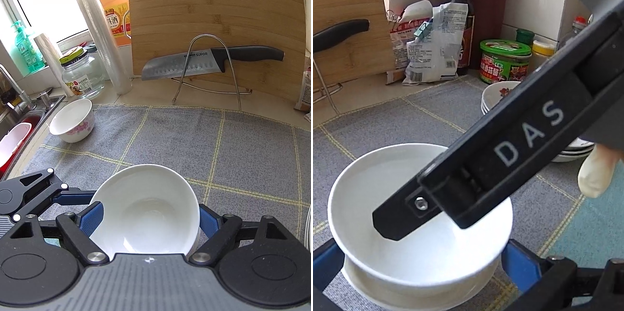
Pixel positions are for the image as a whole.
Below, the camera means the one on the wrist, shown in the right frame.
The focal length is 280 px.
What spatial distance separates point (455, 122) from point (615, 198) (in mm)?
248

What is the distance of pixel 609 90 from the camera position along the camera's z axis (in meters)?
0.068

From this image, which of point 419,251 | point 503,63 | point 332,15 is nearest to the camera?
point 419,251

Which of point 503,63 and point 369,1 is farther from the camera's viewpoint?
point 503,63

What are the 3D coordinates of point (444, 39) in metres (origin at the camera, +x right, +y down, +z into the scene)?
(-0.039, -0.214, 0.484)

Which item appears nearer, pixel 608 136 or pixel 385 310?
pixel 608 136

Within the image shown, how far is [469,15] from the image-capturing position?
503 millimetres

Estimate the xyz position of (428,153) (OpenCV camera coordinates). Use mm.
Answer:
(-27, -2, 190)

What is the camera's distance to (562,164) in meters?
0.366

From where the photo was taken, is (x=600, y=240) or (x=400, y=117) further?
(x=400, y=117)

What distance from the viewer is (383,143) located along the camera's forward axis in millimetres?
344

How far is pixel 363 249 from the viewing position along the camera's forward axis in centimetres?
14.5

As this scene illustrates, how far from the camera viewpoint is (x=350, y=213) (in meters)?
0.151

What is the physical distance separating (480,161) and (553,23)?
0.585m

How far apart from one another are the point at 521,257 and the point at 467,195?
0.198 ft

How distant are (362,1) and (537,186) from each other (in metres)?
0.360

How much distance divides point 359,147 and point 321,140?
0.055 meters

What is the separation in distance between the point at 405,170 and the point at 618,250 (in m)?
0.237

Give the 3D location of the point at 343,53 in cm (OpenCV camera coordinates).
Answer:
(-17.4, -15.0, 35.5)

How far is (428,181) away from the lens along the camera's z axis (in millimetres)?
78

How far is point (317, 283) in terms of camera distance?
0.093 metres

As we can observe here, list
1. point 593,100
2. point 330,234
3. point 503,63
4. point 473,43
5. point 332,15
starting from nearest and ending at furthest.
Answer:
1. point 593,100
2. point 330,234
3. point 332,15
4. point 503,63
5. point 473,43

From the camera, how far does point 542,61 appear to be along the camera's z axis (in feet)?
1.787
